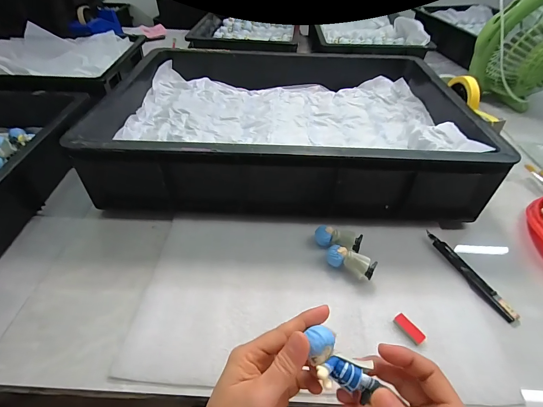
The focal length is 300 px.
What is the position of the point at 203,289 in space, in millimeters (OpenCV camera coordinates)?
(-85, 107, 373)

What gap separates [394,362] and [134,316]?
0.280 m

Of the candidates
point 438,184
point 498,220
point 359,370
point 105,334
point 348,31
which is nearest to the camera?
point 359,370

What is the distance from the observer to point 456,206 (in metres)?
0.445

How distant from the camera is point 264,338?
0.233m

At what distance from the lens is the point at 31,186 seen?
441mm

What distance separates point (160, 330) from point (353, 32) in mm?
1049

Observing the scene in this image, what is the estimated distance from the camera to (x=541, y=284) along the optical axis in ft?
1.269

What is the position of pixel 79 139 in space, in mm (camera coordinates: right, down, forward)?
(-247, -82, 386)

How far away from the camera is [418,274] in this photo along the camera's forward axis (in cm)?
39.2

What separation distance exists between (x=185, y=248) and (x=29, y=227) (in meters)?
0.244

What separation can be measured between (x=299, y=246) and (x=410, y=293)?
152 mm

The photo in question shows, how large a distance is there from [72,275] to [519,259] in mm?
607

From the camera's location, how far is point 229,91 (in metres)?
0.650

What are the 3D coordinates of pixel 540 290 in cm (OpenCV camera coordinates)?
(34.1, 11.0, 38.0)

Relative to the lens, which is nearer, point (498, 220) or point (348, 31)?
point (498, 220)

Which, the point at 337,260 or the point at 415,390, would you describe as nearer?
the point at 415,390

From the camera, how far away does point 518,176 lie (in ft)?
1.800

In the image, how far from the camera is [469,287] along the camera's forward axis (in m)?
0.378

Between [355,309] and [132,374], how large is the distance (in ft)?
0.829

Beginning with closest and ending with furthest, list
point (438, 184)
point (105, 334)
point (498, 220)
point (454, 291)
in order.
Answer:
point (105, 334)
point (454, 291)
point (438, 184)
point (498, 220)

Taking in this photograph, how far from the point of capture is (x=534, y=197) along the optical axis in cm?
52.7

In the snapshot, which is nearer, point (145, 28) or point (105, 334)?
point (105, 334)
